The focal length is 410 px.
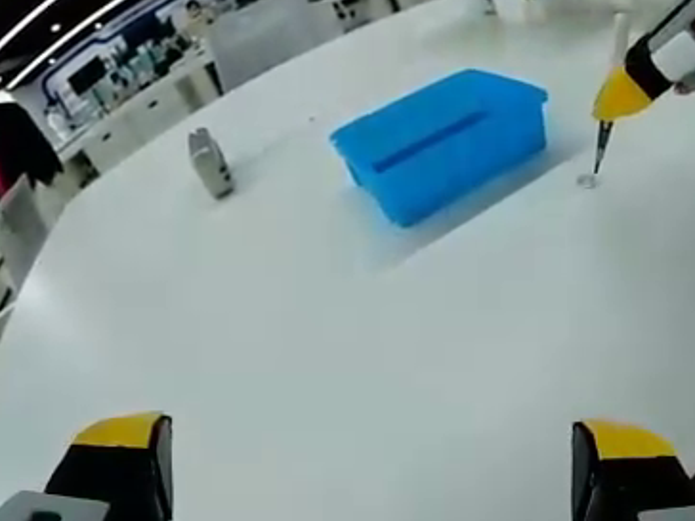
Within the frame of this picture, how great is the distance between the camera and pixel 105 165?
2.34 m

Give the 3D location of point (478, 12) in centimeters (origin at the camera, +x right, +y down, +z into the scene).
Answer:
(29.2, -55.9, 75.1)

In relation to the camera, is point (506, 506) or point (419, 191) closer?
point (506, 506)

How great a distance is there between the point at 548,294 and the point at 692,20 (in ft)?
0.60

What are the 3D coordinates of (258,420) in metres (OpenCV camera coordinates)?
(-0.058, 0.104, 0.242)

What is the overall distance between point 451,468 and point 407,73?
56.7 centimetres

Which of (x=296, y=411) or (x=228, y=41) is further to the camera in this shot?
(x=228, y=41)

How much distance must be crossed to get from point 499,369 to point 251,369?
0.552ft

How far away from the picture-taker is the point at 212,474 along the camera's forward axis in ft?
0.73

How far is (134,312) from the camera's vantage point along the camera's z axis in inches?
15.46

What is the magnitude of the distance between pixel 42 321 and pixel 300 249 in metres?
0.46

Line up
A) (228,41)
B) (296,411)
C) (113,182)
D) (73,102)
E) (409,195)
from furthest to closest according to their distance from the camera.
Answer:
(73,102) → (228,41) → (113,182) → (409,195) → (296,411)

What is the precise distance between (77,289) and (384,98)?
0.54 metres

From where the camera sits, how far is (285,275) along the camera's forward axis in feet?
1.10

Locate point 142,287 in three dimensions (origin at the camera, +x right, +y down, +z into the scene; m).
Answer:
(-0.238, 0.035, 0.424)

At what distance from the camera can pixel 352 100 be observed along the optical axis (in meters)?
0.58

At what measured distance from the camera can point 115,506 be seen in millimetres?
62

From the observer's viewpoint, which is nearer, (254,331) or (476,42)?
(254,331)

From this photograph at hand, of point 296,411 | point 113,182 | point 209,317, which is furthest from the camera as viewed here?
point 113,182

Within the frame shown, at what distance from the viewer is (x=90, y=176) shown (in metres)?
3.18

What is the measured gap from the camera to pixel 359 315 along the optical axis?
273 millimetres

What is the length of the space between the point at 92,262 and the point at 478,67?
0.66m

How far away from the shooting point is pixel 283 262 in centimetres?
35.1
